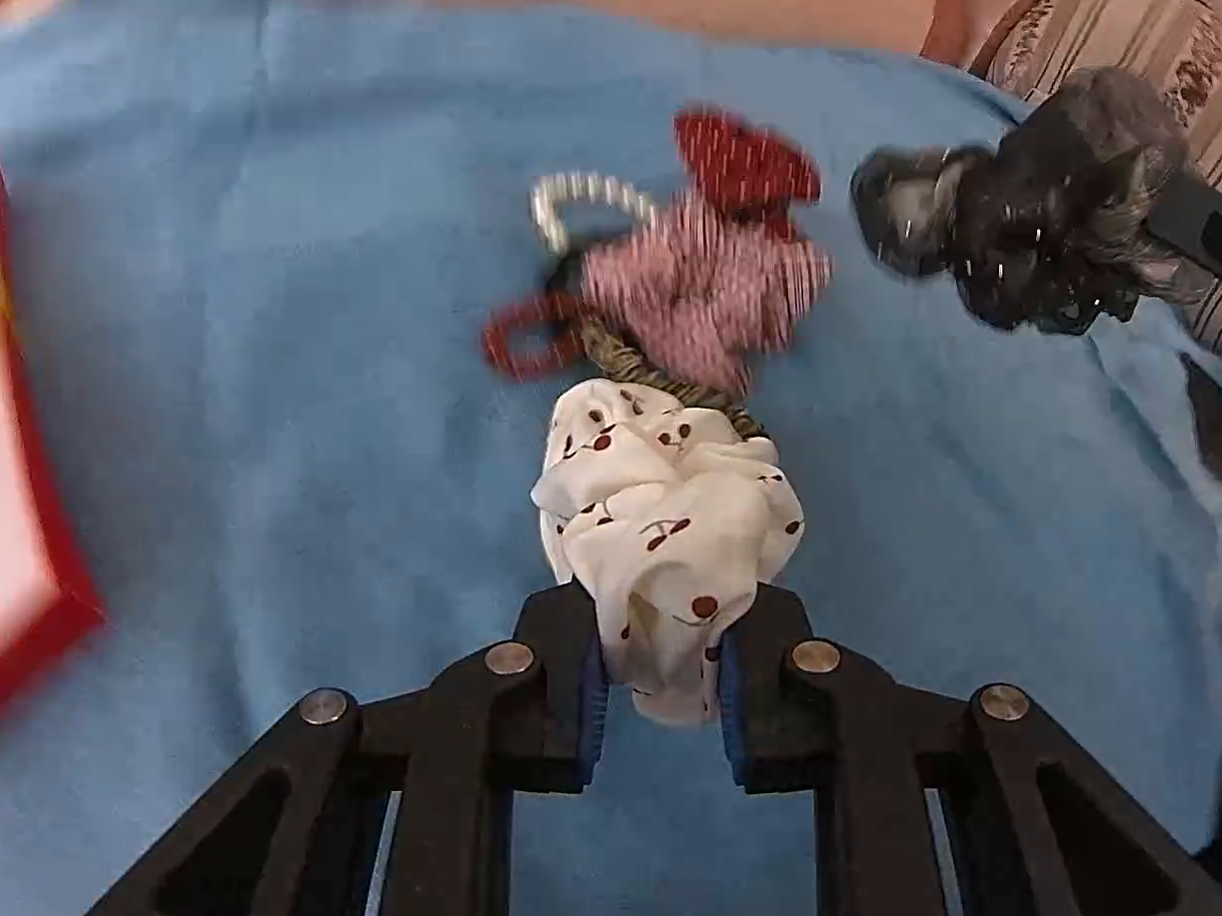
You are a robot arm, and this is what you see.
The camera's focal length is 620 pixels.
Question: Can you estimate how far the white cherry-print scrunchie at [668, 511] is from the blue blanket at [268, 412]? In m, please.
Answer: Approximately 0.144 metres.

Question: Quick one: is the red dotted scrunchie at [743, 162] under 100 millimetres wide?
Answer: Yes.

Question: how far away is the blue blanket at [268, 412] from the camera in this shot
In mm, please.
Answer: Approximately 163 millimetres.

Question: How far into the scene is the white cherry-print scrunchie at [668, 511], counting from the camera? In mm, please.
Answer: Approximately 91 millimetres.

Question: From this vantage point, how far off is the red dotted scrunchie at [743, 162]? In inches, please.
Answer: Approximately 9.6 inches.

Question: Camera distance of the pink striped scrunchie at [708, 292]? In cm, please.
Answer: Approximately 22.0 centimetres.

